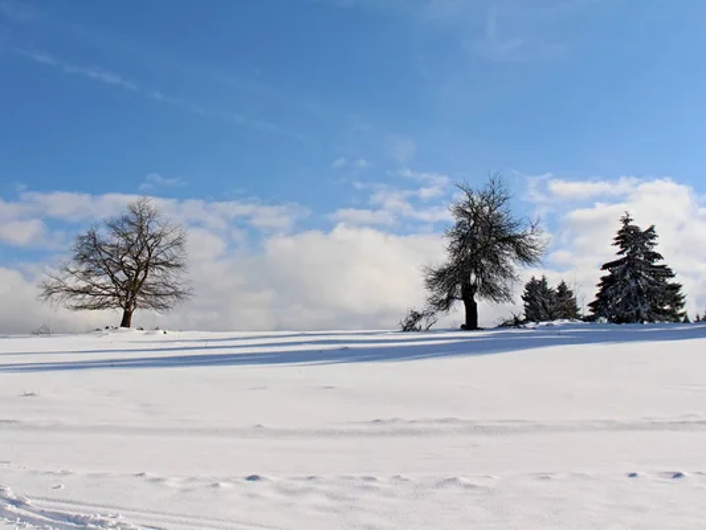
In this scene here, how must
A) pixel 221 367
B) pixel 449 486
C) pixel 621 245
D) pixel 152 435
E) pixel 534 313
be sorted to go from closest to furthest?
pixel 449 486 → pixel 152 435 → pixel 221 367 → pixel 621 245 → pixel 534 313

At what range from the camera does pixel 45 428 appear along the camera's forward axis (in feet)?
20.7

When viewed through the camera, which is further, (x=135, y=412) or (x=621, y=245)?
(x=621, y=245)

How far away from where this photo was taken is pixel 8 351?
610 inches

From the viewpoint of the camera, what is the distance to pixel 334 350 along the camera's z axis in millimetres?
14510

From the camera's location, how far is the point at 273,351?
1452 cm

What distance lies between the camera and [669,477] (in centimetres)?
465

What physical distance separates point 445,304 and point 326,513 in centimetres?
2669

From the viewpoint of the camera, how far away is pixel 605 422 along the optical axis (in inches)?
257

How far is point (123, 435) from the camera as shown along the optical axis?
6.07 meters

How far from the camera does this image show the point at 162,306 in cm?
2916

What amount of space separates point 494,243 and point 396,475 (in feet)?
83.4

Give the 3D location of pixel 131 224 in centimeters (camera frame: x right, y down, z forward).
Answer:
(-1053, -192, 2806)

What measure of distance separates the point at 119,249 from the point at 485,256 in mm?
17578

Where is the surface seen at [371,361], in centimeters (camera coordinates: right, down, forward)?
(38, 197, 1216)

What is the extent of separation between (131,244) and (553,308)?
37.3 m

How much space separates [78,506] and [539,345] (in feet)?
40.1

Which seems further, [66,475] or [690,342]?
[690,342]

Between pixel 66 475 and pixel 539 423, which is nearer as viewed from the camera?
pixel 66 475

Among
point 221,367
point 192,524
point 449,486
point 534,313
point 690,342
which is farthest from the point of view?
point 534,313

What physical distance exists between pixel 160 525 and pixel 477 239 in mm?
26552

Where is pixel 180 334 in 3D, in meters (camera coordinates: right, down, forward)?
(-6.95, 2.81, 23.84)

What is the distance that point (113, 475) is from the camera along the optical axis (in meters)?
4.64
